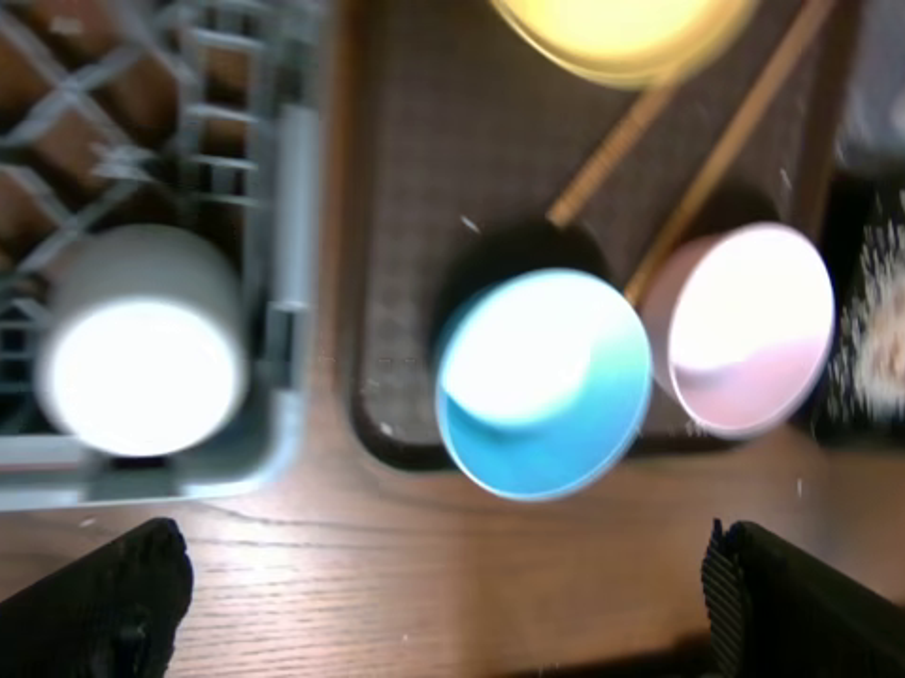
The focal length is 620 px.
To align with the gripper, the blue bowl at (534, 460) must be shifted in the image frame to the left.
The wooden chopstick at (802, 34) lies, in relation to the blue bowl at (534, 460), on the right side of it in the image.
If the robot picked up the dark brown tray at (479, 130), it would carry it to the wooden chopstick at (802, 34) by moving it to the right in the frame.
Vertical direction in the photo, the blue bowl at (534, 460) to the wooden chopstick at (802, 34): up.
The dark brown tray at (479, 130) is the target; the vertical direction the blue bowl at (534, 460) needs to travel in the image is up.
